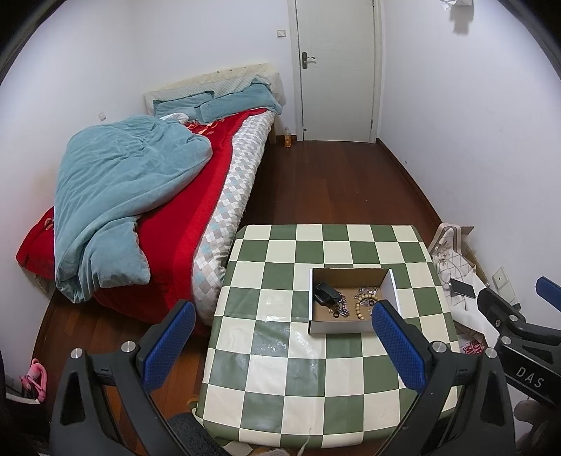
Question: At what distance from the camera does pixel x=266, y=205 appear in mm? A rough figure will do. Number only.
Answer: 1466

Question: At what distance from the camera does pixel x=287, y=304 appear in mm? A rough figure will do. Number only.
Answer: 469

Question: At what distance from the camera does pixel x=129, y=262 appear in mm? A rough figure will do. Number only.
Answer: 456

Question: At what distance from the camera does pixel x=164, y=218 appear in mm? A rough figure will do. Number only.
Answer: 625

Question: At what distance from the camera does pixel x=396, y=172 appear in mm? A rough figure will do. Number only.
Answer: 1751

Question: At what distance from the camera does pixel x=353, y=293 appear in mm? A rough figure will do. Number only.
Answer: 473

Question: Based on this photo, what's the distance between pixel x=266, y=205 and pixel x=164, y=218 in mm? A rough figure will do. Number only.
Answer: 898

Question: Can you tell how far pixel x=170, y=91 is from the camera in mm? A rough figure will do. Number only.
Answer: 1769

